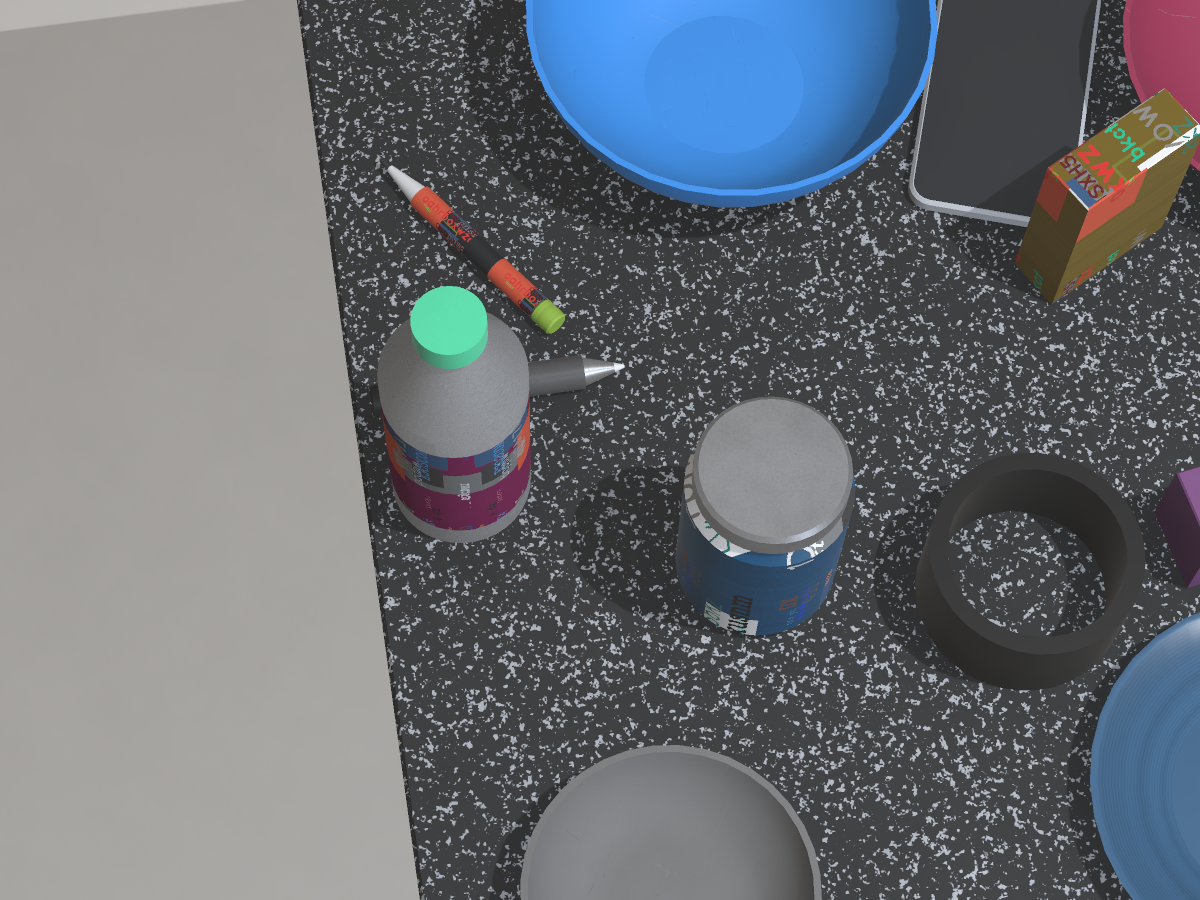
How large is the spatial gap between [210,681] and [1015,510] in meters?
0.772

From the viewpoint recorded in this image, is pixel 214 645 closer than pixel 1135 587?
No

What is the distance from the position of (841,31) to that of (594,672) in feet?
1.110

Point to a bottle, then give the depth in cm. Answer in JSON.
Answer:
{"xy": [456, 417], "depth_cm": 105.8}

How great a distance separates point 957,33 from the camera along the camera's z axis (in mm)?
1266

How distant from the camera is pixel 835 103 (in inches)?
49.20

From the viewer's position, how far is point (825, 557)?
108.4cm

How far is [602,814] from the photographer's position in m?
1.108

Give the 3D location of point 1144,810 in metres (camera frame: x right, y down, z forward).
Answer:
(0.229, 0.152, 1.113)

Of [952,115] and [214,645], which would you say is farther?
[214,645]

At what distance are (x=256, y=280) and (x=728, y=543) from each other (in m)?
0.909

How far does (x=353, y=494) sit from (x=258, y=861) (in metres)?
0.267

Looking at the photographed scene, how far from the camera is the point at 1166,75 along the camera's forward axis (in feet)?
4.102

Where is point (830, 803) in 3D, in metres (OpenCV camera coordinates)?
(0.098, 0.150, 1.123)

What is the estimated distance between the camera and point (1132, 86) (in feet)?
4.153

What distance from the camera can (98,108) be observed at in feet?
6.453

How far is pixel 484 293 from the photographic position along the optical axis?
47.88 inches
